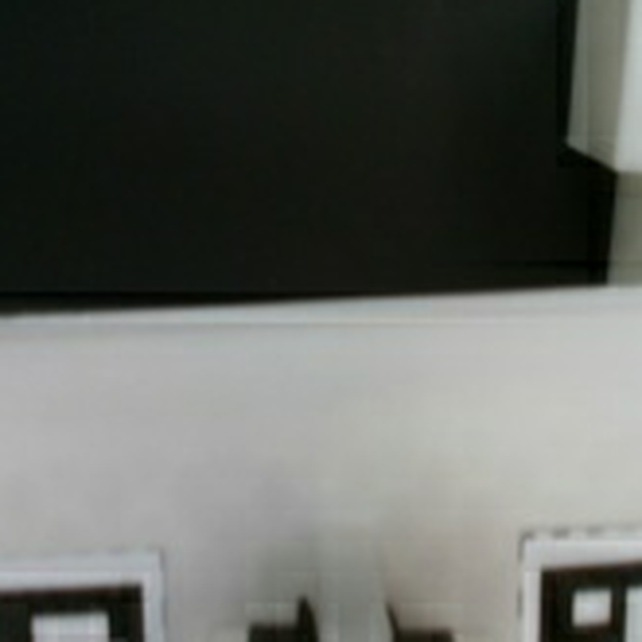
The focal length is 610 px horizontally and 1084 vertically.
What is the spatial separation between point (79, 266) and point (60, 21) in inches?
1.34

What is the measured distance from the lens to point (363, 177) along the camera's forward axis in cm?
15.0

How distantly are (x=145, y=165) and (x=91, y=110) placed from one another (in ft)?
0.05

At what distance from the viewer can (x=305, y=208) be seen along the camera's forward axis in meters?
0.15

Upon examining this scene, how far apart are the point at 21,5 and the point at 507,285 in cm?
12.4

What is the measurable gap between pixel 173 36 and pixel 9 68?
41mm

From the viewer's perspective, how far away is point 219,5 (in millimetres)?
146

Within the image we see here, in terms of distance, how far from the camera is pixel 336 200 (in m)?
0.15

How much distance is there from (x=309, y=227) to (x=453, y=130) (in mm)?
37

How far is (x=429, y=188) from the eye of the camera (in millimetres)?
149

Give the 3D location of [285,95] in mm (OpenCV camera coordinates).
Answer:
(-8, -30, 148)

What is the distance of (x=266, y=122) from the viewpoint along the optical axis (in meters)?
0.15

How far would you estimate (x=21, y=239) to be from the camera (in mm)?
158

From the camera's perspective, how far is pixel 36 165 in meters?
0.15

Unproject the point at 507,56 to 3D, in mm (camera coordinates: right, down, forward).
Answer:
(43, -34, 144)

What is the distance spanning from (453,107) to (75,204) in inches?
3.71

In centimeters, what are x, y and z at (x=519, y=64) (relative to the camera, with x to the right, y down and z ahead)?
(4.6, -3.3, 14.4)

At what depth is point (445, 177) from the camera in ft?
0.49
